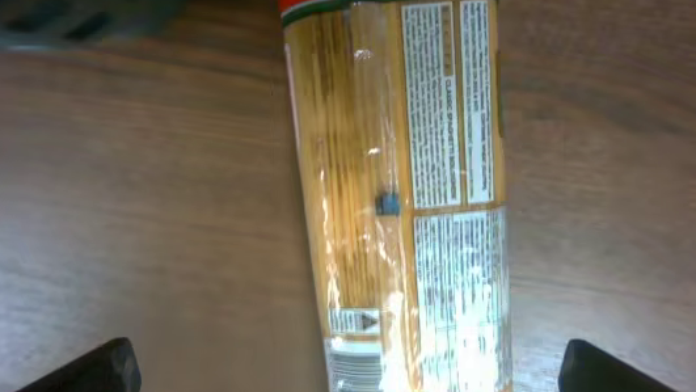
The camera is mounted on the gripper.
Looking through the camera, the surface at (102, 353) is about eighty-three millimetres away.
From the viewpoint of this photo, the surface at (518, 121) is one hundred eighty-seven millimetres away.
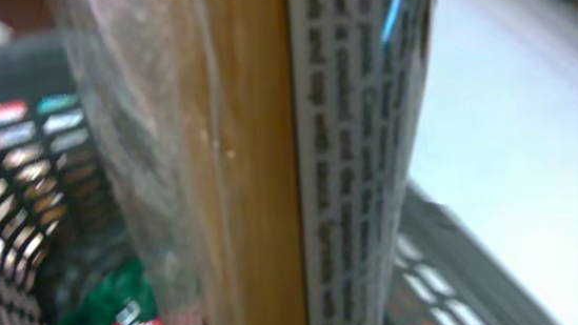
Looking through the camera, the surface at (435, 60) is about four hundred ten millimetres away.
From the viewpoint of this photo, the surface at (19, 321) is two hundred eighty-four millimetres away.
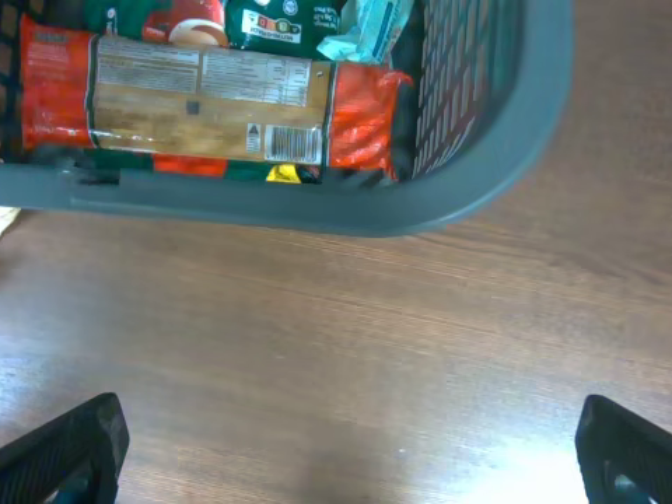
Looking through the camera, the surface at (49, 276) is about four hundred sixty-four millimetres away.
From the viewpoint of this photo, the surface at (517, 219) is four hundred twenty-two millimetres away.
